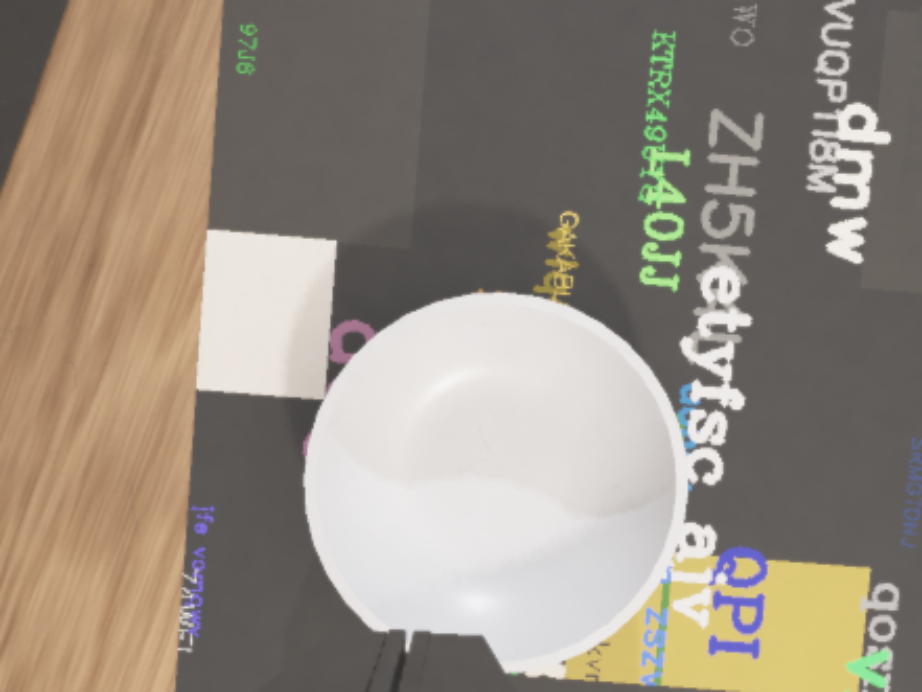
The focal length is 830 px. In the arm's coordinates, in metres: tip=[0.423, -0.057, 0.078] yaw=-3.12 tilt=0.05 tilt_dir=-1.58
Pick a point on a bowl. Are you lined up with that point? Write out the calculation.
Bowl: pixel (496, 477)
Spot straight below the gripper: (457, 484)
Error right in the picture ~ 0.011 m
Error up in the picture ~ 0.003 m
Picture right, in the arm's axes = (cos(yaw), sin(yaw)) = (cos(-3.12), sin(-3.12)) = (-1.000, -0.022)
Picture up, in the arm's axes = (-sin(yaw), cos(yaw)) = (0.022, -1.000)
Move = error right * picture right + error up * picture up = 0.011 * (-1.000, -0.022) + 0.003 * (0.022, -1.000) = (-0.011, -0.003) m
Target = tip + move = (0.423, -0.057) + (-0.011, -0.003) = (0.412, -0.060) m
Distance to move = sqrt((-0.011)**2 + (-0.003)**2) = 0.011 m
Lined up (within 0.02 m)? 0.011 < 0.02, so yes
